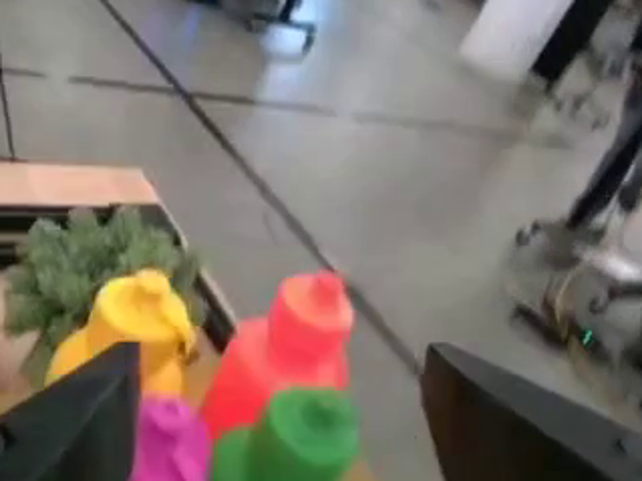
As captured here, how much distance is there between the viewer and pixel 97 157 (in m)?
2.580

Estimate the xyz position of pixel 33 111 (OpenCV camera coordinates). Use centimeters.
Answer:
(-122.7, -55.3, 265.8)

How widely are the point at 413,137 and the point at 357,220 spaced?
1431 millimetres

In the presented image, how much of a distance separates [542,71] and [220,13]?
335.3 centimetres

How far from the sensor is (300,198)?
298.1cm

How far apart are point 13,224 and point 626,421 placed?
8.289 feet

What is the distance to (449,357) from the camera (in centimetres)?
10.1

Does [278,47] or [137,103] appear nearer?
[137,103]

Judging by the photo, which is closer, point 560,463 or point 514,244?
point 560,463

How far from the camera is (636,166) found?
11.350 feet

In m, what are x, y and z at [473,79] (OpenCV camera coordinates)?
(1.345, -1.450, 6.212)

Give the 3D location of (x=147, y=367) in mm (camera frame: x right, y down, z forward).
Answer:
(-85, 62, 310)

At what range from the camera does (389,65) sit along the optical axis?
18.214ft

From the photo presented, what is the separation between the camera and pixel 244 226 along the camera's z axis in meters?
2.603

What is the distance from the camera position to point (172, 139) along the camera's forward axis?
296.0 cm

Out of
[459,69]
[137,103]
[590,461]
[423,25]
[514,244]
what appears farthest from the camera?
[423,25]

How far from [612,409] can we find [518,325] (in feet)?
1.510

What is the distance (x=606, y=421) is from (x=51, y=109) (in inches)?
116.77

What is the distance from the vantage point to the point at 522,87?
657.3 cm

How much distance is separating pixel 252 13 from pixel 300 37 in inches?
19.32

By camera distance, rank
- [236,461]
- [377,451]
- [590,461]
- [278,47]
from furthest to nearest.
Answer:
[278,47], [377,451], [236,461], [590,461]

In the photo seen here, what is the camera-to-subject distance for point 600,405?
2578 millimetres

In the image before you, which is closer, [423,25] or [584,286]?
[584,286]
